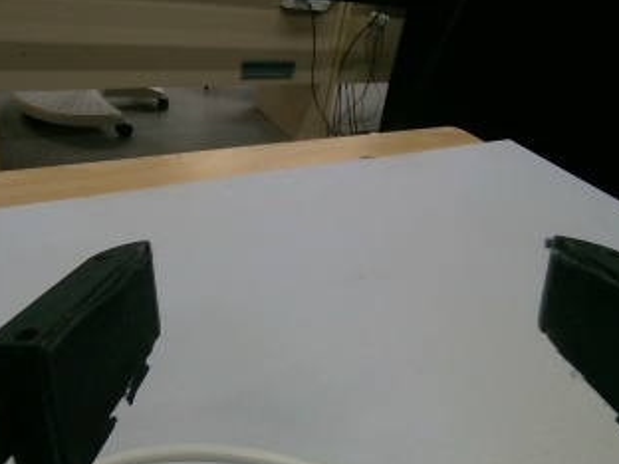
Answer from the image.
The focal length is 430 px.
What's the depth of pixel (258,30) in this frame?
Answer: 141.3 centimeters
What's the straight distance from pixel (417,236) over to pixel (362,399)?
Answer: 19.3 centimeters
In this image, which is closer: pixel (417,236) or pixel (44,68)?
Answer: Pixel (417,236)
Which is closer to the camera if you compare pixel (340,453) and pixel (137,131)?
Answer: Pixel (340,453)
